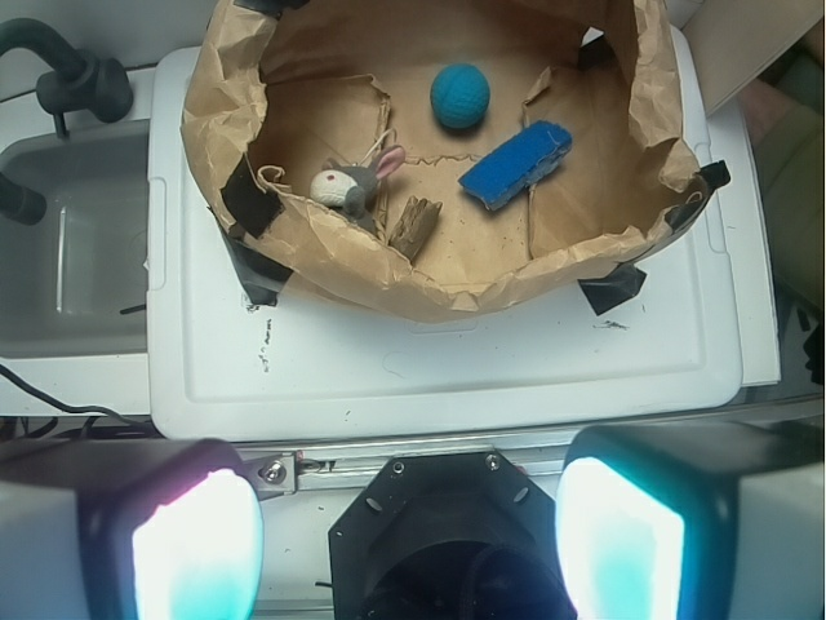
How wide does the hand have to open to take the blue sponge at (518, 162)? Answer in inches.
1.3

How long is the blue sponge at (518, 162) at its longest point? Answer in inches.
2.9

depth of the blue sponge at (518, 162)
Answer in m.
0.271

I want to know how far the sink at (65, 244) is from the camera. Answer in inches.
12.6

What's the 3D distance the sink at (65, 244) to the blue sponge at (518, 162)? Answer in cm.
34.6

